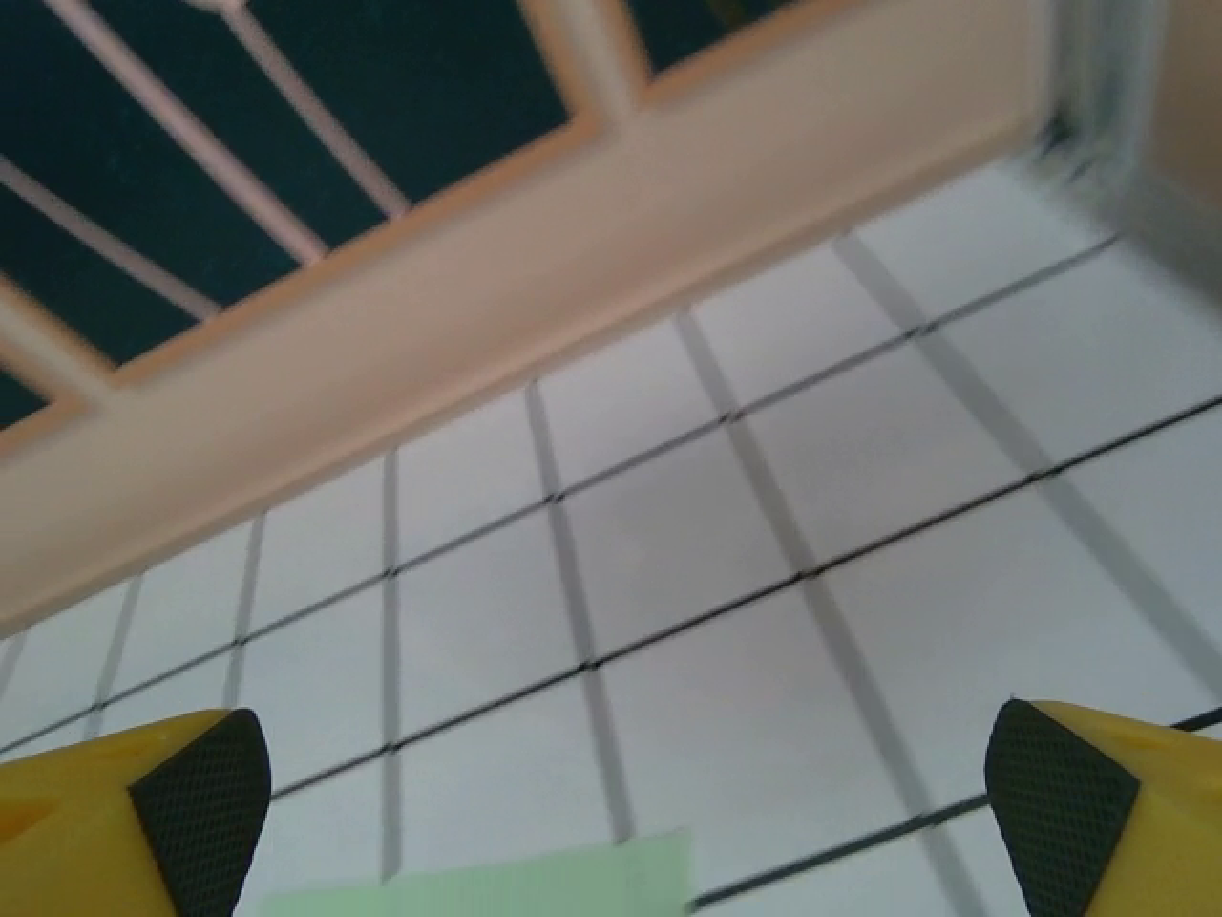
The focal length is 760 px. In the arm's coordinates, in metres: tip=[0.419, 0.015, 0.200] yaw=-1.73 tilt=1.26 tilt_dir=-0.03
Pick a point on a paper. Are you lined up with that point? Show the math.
Paper: at (638, 877)
Going straight down, the gripper lands: below the picture
Offset right in the picture: about -0.072 m
Offset up in the picture: about 0.040 m
Picture right, in the arm's axes = (cos(yaw), sin(yaw)) = (cos(-1.73), sin(-1.73)) = (-0.159, -0.987)
Picture up, in the arm's axes = (-sin(yaw), cos(yaw)) = (0.987, -0.159)
Move = offset right * picture right + offset up * picture up = -0.072 * (-0.159, -0.987) + 0.040 * (0.987, -0.159) = (0.051, 0.065) m
Goal = tip + move = (0.419, 0.015) + (0.051, 0.065) = (0.470, 0.080) m
Length of the move = sqrt(0.051^2 + 0.065^2) = 0.083 m
Lined up (within 0.02 m)? 0.083 >= 0.02, so no
